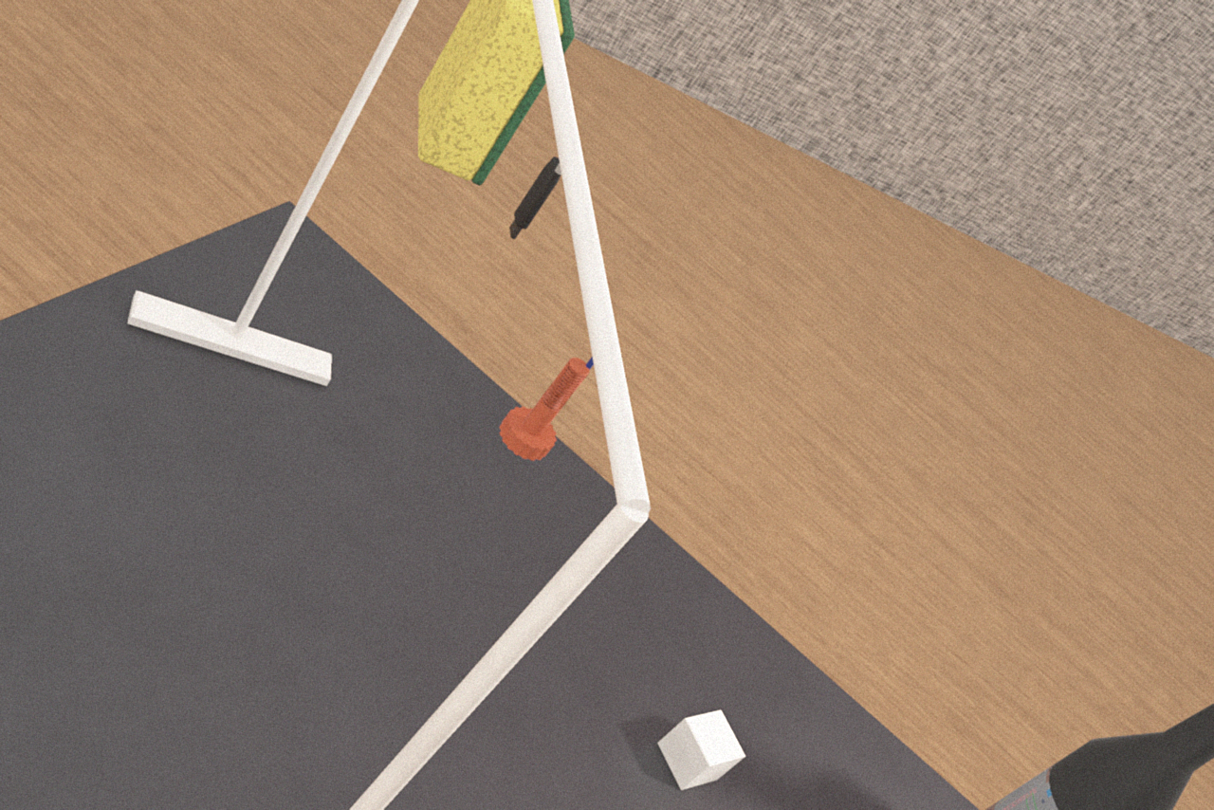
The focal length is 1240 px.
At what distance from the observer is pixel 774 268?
3.14 meters

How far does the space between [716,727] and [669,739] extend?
0.122 feet

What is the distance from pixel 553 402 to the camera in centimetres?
41.6

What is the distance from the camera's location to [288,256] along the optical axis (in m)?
1.10

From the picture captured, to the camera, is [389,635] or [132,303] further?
[132,303]

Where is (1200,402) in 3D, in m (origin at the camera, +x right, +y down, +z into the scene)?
(2.020, -0.008, 4.225)

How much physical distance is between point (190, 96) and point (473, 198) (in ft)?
1.94

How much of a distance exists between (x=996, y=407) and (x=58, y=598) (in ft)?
9.48

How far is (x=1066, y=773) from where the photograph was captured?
0.92m

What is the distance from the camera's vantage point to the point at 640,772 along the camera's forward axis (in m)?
0.92

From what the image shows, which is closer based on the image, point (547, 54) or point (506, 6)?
point (547, 54)

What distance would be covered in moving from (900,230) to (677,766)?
3081 mm

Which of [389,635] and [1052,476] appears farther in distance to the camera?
[1052,476]

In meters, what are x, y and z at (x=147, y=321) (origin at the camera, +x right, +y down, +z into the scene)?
(-0.350, -0.064, 0.945)

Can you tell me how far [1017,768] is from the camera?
2292mm

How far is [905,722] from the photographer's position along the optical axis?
220.5cm

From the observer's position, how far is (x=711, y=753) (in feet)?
3.02
